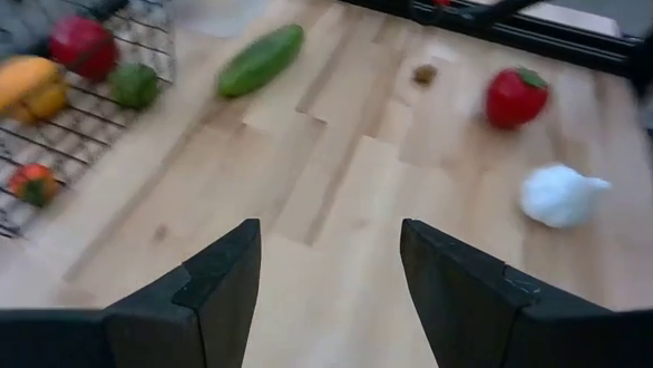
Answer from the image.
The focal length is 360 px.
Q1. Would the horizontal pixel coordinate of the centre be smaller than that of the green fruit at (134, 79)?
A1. no

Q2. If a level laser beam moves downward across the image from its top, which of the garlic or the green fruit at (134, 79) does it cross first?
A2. the green fruit

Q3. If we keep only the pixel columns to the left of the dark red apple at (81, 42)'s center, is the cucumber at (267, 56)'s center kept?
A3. no

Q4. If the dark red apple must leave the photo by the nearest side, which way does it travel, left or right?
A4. left

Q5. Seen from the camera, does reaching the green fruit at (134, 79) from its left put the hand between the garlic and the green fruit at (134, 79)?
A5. no

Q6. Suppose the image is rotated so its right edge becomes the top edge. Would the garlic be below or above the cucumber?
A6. above

